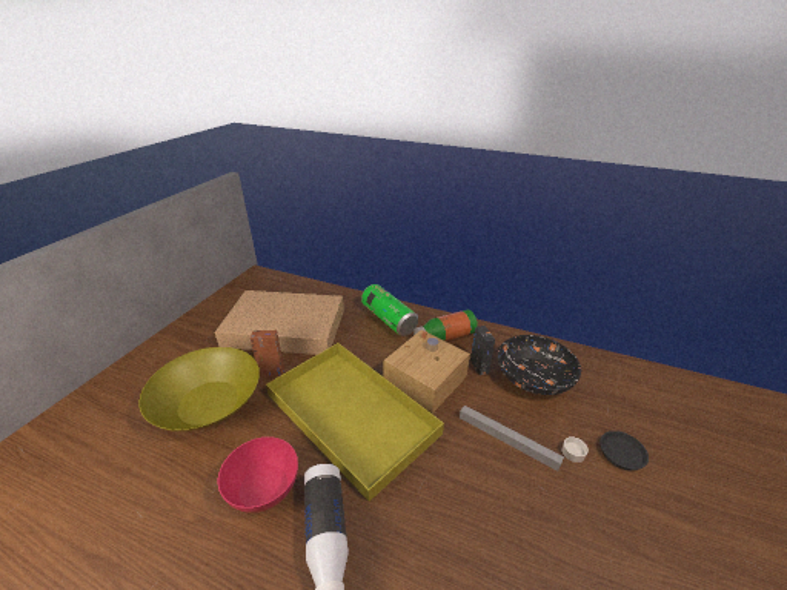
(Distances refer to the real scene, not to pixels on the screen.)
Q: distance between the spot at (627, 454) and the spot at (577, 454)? 7.4 cm
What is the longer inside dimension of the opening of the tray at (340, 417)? 24.7 cm
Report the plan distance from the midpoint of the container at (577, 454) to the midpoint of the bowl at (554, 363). 15.3 cm
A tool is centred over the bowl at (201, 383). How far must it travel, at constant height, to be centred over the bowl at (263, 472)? 18.8 cm
